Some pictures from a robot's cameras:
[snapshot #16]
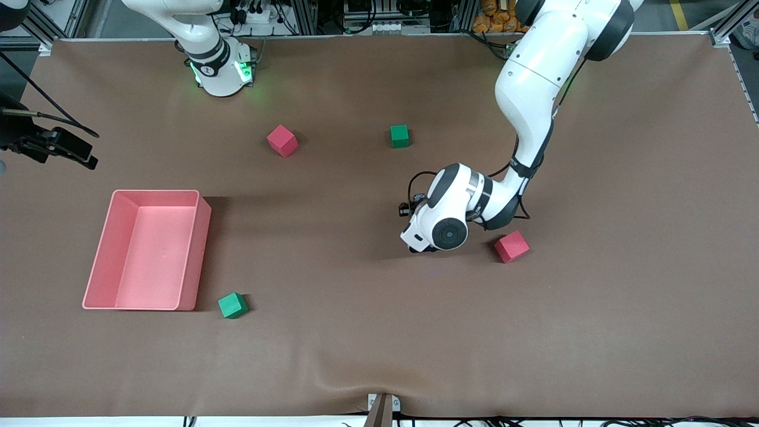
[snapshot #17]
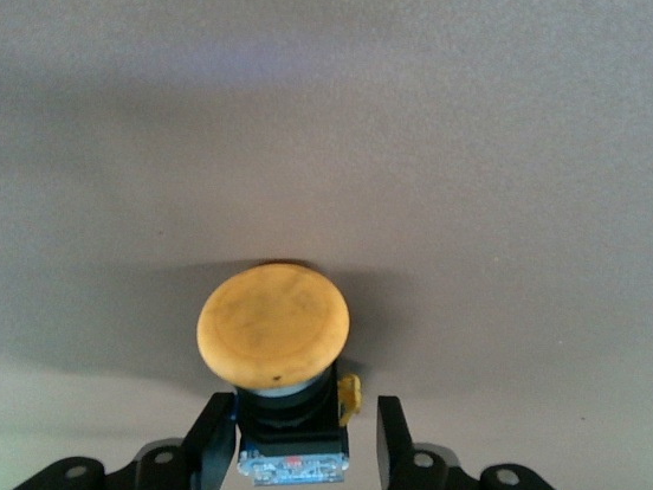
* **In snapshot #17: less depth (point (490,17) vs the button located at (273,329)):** Point (490,17)
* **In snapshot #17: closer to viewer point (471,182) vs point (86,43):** Point (86,43)
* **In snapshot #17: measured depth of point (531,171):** 4 inches
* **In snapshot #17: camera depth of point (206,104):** 4 inches
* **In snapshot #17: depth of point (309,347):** 4 inches
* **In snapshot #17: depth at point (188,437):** 5 inches
